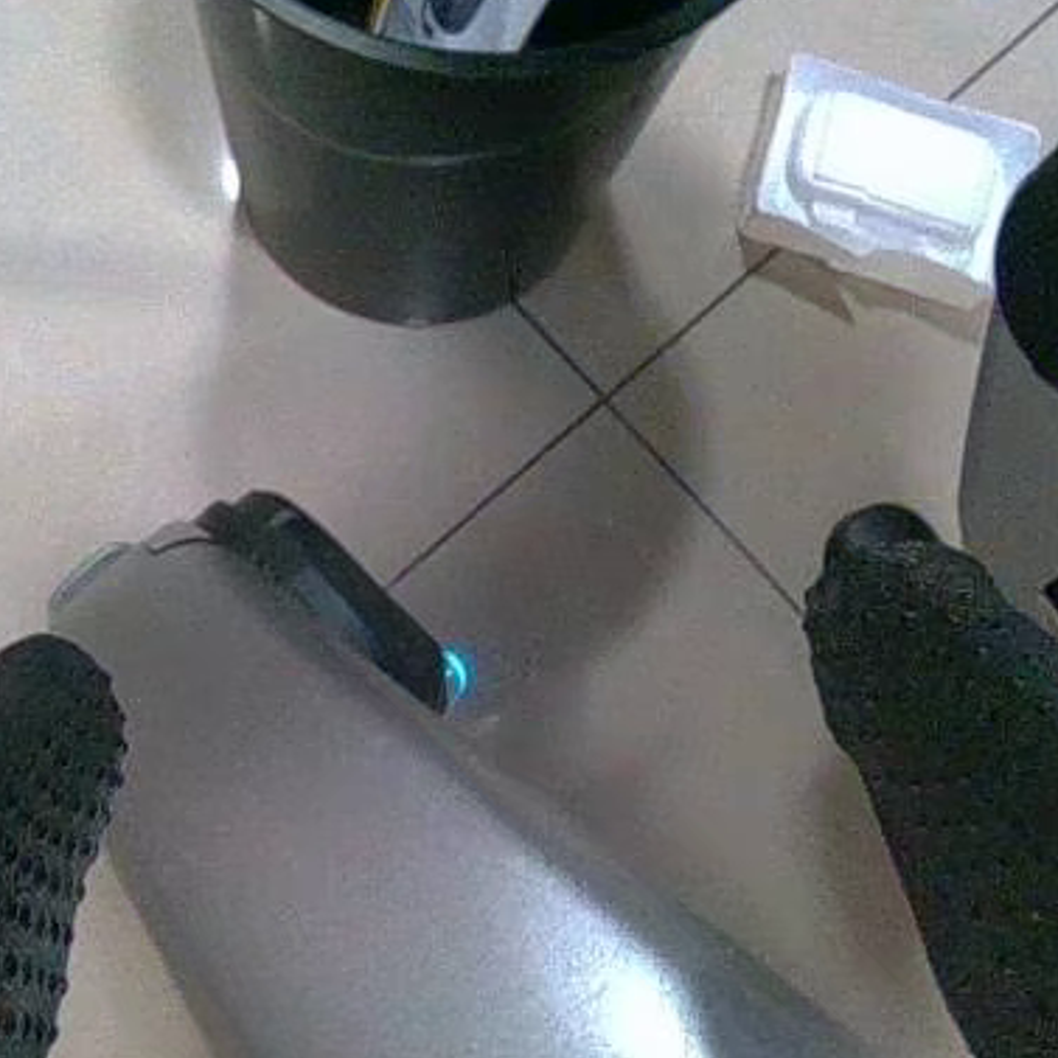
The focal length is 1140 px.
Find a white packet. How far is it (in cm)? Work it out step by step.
Pixel: (885, 166)
Endpoints: (855, 276), (914, 92)
Size in pixels = √((914 − 855)² + (276 − 92)²) = 193 px
True size ≈ 11.4 cm
Distance from the camera = focal length × true size / size in pixels = 1140 × 11.4 / 193 = 67.3 cm
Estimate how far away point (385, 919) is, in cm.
13.8
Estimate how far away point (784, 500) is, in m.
0.620
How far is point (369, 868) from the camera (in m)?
0.143
